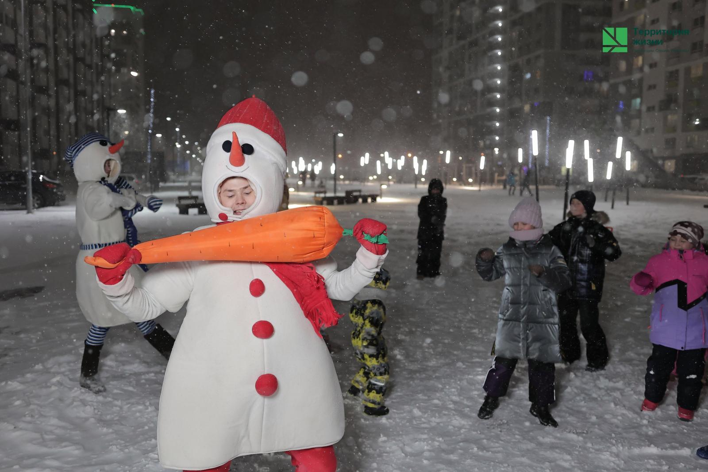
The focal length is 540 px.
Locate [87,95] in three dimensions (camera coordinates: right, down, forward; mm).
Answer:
(-24583, -12975, 49750)

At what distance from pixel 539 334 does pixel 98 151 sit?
3.88 m

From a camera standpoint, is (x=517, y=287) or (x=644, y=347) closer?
(x=517, y=287)

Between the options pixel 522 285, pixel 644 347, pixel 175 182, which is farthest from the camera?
pixel 175 182

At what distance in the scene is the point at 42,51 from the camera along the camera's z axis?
3875 centimetres

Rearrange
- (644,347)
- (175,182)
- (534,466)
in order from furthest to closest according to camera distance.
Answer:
(175,182) → (644,347) → (534,466)

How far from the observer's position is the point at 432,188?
27.9 feet

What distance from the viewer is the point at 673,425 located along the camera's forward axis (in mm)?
4051

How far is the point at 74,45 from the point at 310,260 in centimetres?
5291

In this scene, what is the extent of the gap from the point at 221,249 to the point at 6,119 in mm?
36702

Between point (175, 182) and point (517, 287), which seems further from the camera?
point (175, 182)

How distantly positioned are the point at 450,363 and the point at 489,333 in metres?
1.17

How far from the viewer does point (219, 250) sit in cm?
224

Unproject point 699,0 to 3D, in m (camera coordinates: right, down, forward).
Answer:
(31.87, -21.76, 49.78)

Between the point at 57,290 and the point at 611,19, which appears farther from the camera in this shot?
the point at 611,19

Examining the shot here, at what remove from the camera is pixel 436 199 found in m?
8.48

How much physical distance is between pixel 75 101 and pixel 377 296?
50090mm

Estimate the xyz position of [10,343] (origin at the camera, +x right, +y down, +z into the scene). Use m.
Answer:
(-3.60, 1.13, 5.65)

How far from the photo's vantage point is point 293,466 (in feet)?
11.2

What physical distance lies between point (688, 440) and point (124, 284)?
12.7ft

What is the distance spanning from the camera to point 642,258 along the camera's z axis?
1080 centimetres

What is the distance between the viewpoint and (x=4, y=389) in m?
4.49

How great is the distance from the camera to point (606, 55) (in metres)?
73.3
